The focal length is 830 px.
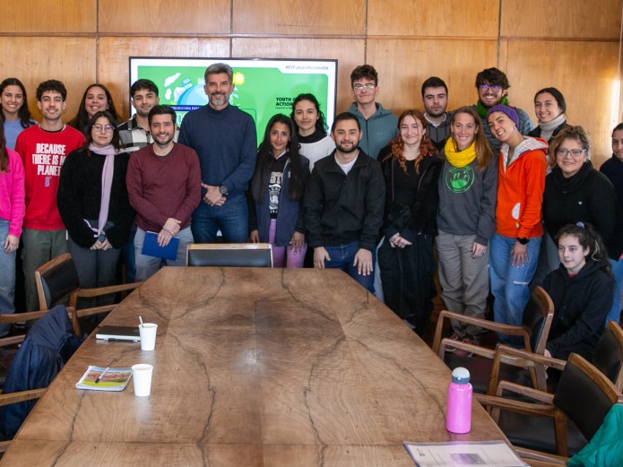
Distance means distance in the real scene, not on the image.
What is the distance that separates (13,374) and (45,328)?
0.20 m

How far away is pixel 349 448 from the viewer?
1920mm

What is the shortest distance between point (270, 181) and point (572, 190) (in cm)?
171

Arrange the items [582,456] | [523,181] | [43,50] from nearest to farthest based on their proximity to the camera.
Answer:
[582,456], [523,181], [43,50]

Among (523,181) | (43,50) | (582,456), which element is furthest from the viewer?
(43,50)

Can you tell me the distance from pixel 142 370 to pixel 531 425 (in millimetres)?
1447

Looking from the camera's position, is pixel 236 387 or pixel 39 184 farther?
pixel 39 184

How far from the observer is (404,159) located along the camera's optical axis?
5091mm

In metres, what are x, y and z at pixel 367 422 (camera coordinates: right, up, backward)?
(0.14, -0.47, -2.08)

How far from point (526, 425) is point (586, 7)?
466 cm

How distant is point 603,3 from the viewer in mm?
6663

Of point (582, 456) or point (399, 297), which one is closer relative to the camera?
point (582, 456)

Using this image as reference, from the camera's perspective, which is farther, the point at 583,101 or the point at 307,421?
the point at 583,101

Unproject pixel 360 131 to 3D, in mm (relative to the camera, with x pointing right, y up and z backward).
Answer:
(291, 614, -5050)

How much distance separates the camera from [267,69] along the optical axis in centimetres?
646

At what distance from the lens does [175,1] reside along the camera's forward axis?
639 centimetres

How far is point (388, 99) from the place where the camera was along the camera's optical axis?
21.7 ft

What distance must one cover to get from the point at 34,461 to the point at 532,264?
368cm

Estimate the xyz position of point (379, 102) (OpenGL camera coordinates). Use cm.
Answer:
(52, 100, -646)

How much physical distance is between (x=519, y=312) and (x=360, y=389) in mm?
2823

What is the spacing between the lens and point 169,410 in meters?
2.10

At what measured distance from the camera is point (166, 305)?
130 inches

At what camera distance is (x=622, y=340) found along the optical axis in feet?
8.89
